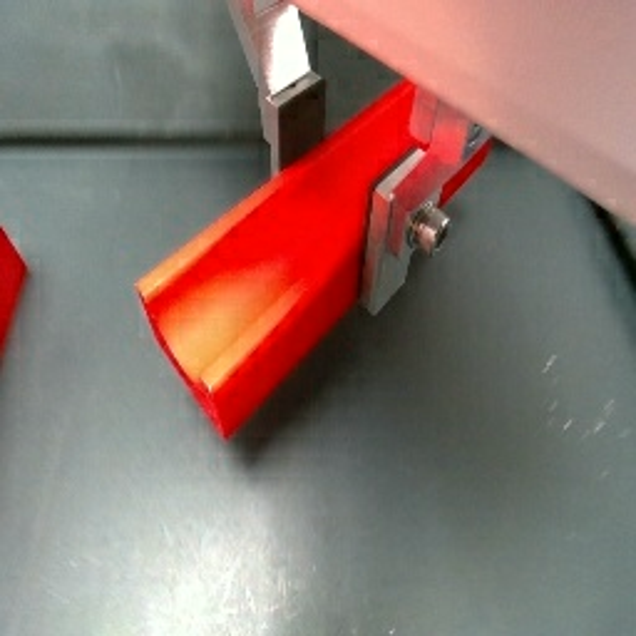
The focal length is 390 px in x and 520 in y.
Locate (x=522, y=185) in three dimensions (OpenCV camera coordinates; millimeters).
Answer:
(119, -57, 215)

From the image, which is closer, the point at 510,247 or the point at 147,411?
the point at 147,411

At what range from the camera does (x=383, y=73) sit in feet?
0.702

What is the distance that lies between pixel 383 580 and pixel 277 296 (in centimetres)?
7.7

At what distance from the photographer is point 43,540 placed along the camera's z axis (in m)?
0.127

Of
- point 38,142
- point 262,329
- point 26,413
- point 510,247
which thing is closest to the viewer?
point 262,329

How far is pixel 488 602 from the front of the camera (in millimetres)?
123

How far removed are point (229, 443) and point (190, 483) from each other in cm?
1.7

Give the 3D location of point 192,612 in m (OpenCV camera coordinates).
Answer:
(-0.037, 0.068, 0.119)

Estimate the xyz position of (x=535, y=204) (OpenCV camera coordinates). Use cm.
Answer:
(12.1, -4.7, 20.8)

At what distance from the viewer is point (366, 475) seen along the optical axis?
140 mm

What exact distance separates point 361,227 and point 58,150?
19.3cm

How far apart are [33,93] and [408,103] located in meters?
0.200

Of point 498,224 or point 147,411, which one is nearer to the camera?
point 147,411

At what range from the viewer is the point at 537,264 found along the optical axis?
0.620 feet

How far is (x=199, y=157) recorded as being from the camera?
0.719ft

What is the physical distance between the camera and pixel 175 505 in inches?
5.26

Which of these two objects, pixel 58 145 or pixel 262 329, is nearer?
pixel 262 329

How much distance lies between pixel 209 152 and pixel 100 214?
0.209 ft

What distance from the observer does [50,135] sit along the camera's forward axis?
21.5 cm

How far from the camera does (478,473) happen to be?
141 mm

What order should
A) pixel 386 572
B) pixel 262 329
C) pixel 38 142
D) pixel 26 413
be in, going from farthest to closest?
pixel 38 142 → pixel 26 413 → pixel 386 572 → pixel 262 329

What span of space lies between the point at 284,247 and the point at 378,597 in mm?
88
